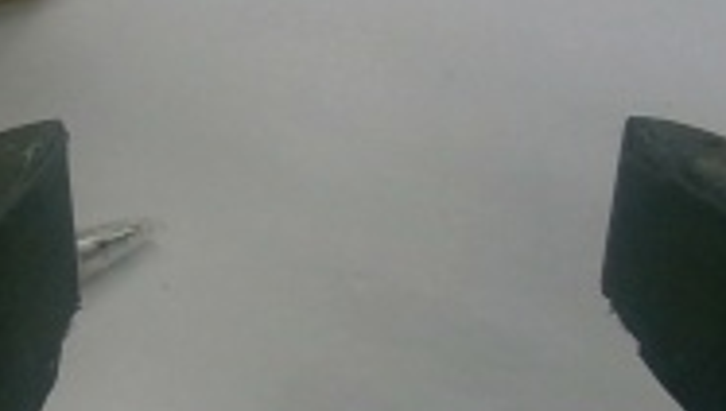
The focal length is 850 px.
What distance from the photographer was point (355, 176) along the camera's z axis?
0.624ft

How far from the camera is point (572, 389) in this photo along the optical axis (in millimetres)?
165

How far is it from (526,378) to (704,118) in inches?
2.97

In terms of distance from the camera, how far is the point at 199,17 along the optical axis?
8.50 inches

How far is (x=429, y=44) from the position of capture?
209 millimetres

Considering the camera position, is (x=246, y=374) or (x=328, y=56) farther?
(x=328, y=56)

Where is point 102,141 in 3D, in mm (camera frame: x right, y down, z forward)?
(-62, -15, 197)

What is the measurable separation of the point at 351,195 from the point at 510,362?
0.162ft

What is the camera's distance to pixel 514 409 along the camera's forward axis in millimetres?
163

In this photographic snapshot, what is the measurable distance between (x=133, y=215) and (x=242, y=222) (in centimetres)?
2.5

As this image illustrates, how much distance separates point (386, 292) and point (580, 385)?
41 millimetres

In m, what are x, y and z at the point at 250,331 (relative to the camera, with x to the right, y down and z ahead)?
(-0.023, 0.026, 0.172)

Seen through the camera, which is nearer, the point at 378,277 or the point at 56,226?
the point at 56,226

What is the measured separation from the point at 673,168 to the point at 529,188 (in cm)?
9.5

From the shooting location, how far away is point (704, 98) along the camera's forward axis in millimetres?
199

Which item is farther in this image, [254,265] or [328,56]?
[328,56]

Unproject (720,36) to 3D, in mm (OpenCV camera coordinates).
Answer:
(84, -40, 208)

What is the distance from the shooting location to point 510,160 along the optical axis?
0.191m

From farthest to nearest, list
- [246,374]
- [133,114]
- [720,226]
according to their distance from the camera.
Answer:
1. [133,114]
2. [246,374]
3. [720,226]

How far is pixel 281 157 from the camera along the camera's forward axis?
19.4 cm

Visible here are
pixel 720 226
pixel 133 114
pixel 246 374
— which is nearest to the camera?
pixel 720 226

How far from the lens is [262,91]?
0.667 ft

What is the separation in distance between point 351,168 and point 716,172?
0.109 meters
